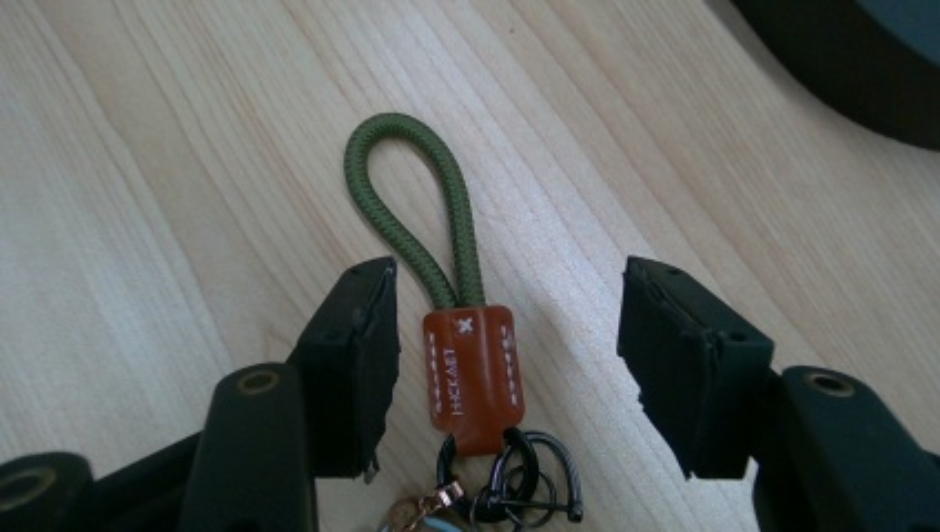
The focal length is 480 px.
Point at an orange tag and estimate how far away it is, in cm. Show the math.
Position in the image: (475, 382)
Endpoints: (466, 309), (482, 452)
Size in the image = √((482 - 466)² + (452 - 309)²) = 144 px
True size ≈ 3.9 cm
Distance = focal length · true size / size in the image = 480 · 3.9 / 144 = 13.0 cm
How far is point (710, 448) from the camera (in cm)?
7.5
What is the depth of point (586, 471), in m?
0.136
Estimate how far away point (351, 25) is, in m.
0.158
